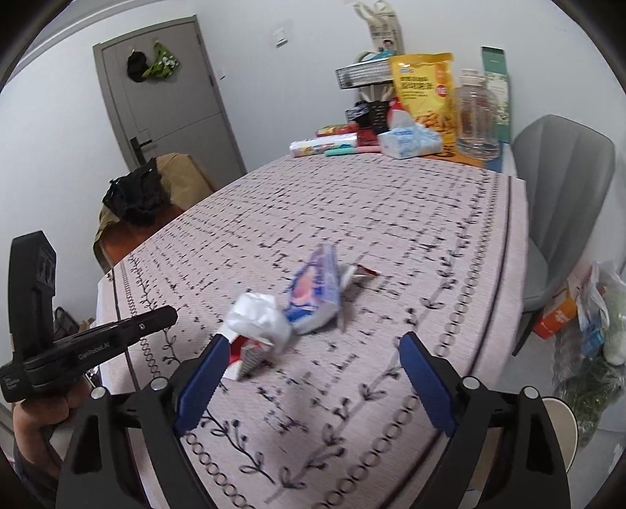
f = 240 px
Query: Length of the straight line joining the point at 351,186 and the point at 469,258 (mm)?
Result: About 259 mm
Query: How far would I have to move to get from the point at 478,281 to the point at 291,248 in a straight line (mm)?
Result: About 222 mm
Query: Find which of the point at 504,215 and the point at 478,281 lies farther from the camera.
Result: The point at 504,215
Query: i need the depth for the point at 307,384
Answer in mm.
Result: About 165 mm
